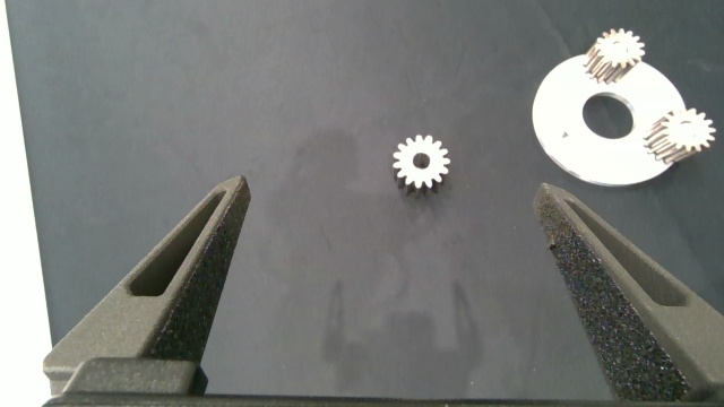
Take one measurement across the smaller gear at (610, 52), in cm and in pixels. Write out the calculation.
Actual size ≈ 4.2 cm
Opposite edges: (597, 39), (628, 70)
Size in the image = √((628 − 597)² + (70 − 39)²) = 44 px
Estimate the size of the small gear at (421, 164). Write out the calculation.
Actual size ≈ 5.1 cm
Opposite edges: (393, 170), (449, 159)
Size in the image = √((449 − 393)² + (170 − 159)²) = 57 px
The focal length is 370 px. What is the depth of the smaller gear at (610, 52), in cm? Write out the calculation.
Depth = focal length × actual size ÷ size in the image = 370 × 4.2 ÷ 44 = 35.3 cm
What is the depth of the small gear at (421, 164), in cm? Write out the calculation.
Depth = focal length × actual size ÷ size in the image = 370 × 5.1 ÷ 57 = 33.1 cm
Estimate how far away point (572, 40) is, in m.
0.384
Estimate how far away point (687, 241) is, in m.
0.323
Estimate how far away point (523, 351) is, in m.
0.309
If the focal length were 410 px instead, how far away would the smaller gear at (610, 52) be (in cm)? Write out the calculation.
Depth = focal length × actual size ÷ size in the image = 410 × 4.2 ÷ 44 = 39.1 cm
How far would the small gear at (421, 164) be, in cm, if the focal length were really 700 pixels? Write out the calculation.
Depth = focal length × actual size ÷ size in the image = 700 × 5.1 ÷ 57 = 62.6 cm
